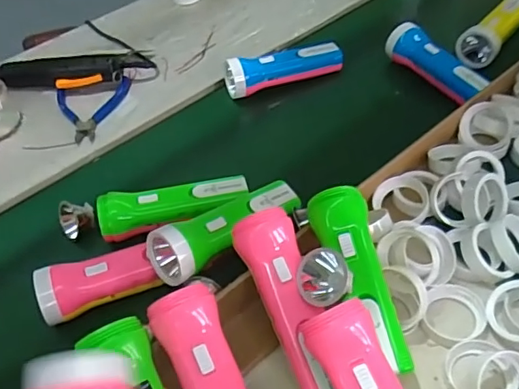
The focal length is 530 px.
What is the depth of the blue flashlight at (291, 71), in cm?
72.4
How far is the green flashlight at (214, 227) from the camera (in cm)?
50.9
